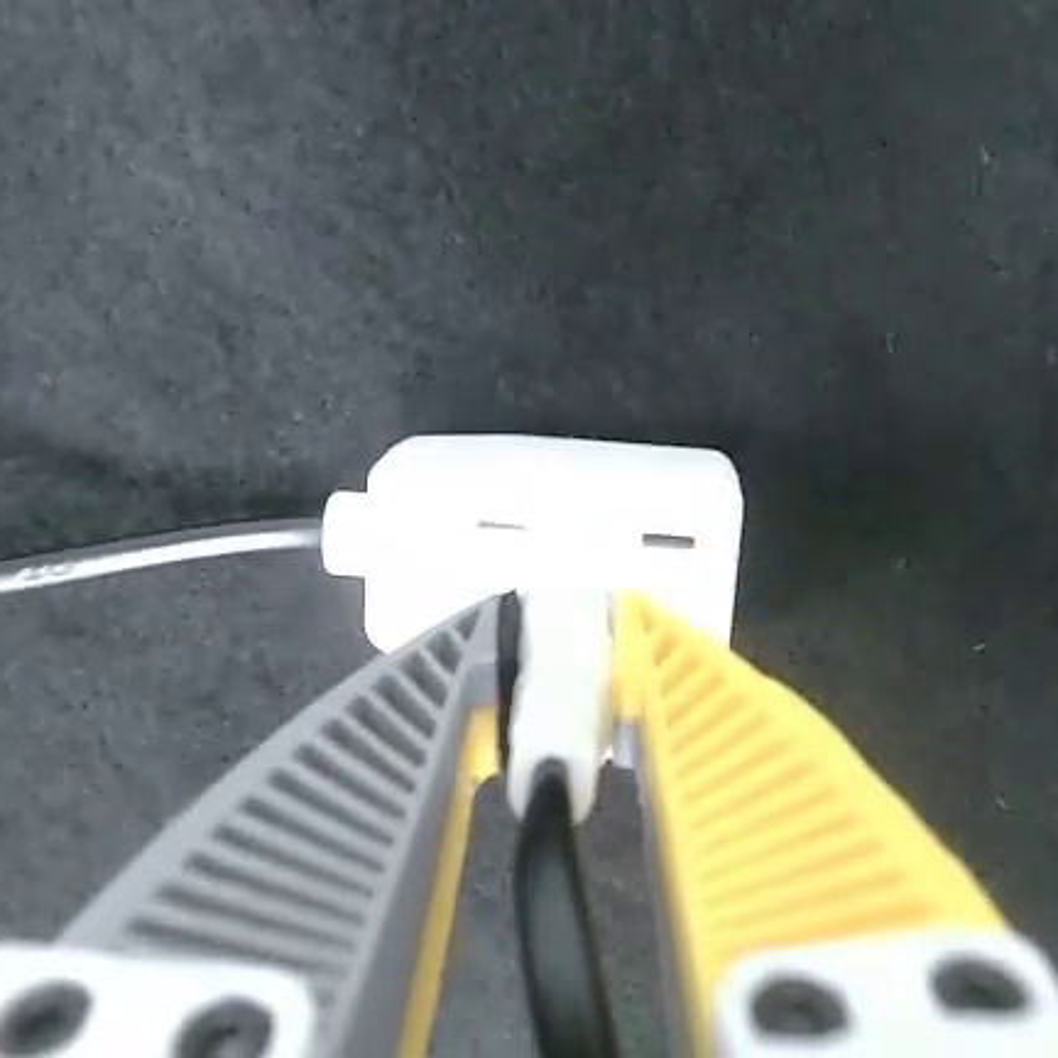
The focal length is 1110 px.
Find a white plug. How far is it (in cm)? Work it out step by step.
Location: (461, 517)
Edge pixels: (322, 543), (738, 543)
Apparent size = 738 - 322 = 416 px
Physical size ≈ 5.7 cm
Distance = focal length × physical size / apparent size = 1110 × 5.7 / 416 = 15.2 cm
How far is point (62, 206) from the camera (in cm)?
15.2
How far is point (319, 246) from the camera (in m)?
0.152
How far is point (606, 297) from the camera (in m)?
0.152
